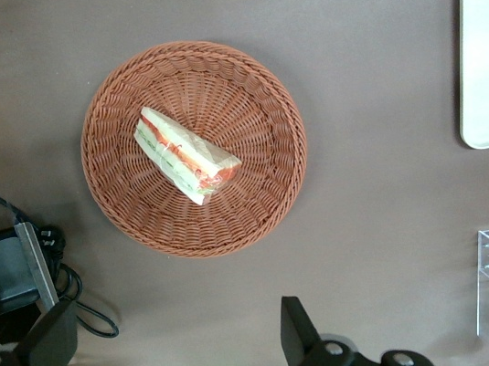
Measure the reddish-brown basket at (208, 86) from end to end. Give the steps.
Real size ≈ 28.7 cm
Opposite edges: (82, 149), (305, 149)
Size in pixels = 305 - 82 = 223 px
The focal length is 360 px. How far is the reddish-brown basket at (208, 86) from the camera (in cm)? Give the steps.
Depth = focal length · real size / size in pixels = 360 · 28.7 / 223 = 46.3 cm
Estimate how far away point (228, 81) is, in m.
0.474
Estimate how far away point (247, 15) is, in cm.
45.4
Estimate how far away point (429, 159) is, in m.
0.526
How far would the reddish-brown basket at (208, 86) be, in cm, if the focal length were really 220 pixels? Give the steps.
Depth = focal length · real size / size in pixels = 220 · 28.7 / 223 = 28.3 cm
